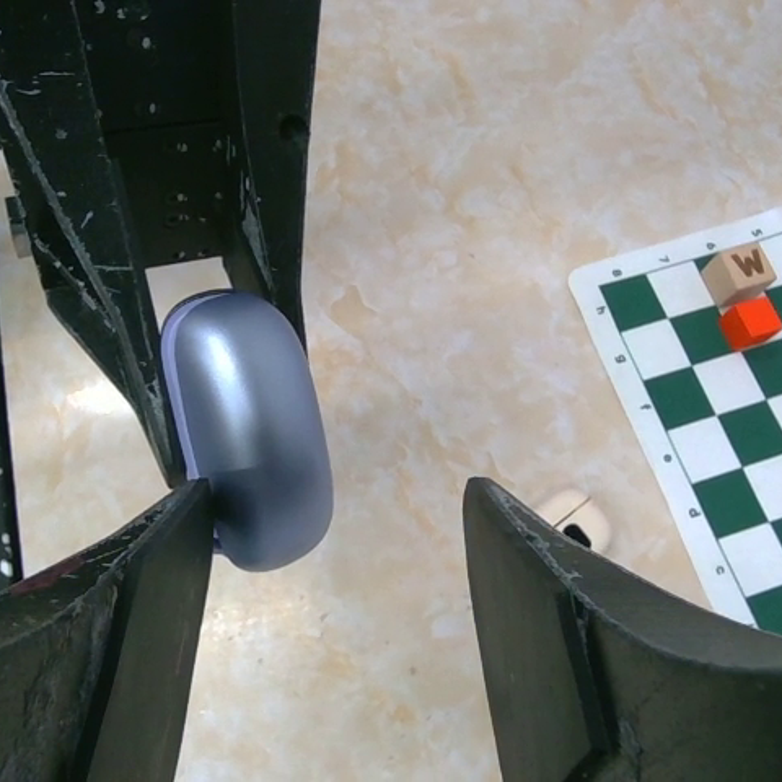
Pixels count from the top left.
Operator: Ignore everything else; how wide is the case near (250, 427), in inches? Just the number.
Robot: 1.2
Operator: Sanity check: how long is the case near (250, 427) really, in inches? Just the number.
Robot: 2.5
